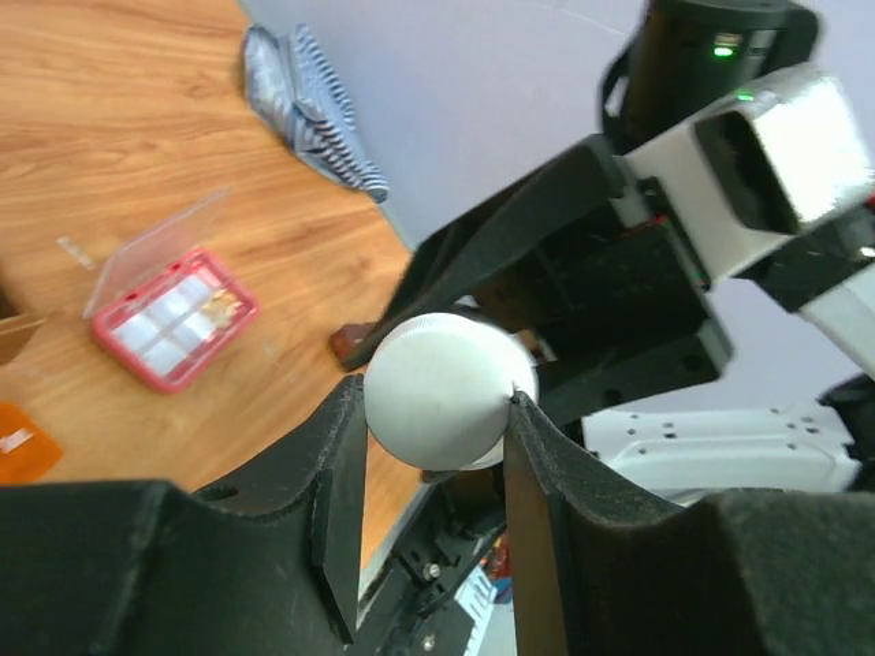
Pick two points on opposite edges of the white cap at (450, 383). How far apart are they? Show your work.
Actual span ~ 4.2 cm
Edges: (406, 461), (485, 324)
Apparent span = sqrt((485 - 406)**2 + (461 - 324)**2) = 158 px
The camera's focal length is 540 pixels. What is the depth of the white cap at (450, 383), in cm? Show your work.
Depth = focal length * actual span / apparent span = 540 * 4.2 / 158 = 14.4 cm
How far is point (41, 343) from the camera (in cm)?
30.0
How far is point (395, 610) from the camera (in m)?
0.40
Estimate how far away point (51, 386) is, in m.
0.29
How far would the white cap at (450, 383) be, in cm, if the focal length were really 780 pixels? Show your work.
Depth = focal length * actual span / apparent span = 780 * 4.2 / 158 = 20.7 cm
